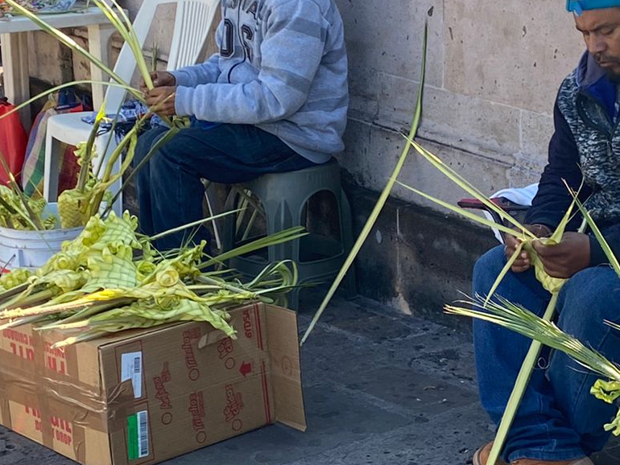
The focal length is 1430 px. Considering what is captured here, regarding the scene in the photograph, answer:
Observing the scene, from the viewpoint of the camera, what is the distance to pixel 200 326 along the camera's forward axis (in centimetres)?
390

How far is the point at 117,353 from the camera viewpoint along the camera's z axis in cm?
374

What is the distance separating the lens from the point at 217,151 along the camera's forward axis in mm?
4847

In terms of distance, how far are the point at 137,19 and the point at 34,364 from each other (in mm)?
2252

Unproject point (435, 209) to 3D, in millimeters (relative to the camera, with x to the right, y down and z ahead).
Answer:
(436, -80, 4953)

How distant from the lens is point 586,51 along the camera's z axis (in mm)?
3908

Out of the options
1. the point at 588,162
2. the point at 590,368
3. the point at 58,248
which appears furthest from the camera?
the point at 58,248

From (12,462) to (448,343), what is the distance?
1.53m

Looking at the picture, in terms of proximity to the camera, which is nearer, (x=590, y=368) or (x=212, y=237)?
(x=590, y=368)

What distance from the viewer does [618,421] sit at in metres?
2.70

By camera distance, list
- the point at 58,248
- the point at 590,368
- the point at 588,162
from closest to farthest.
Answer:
the point at 590,368 → the point at 588,162 → the point at 58,248

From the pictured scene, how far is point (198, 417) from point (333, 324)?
1.17 m

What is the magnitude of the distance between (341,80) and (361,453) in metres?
1.51

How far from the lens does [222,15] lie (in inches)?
214

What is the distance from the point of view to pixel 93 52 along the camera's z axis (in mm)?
6347

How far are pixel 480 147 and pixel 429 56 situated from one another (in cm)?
40

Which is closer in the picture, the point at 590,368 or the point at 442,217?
the point at 590,368

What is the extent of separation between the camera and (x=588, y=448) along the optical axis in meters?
3.54

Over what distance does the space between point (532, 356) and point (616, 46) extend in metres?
0.80

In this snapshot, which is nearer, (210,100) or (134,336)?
(134,336)

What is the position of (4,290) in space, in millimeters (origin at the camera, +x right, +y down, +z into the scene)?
(-889, 170, 4250)

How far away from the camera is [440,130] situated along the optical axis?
4.94 metres

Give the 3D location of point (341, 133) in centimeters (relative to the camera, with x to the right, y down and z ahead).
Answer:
(11, -35, 510)
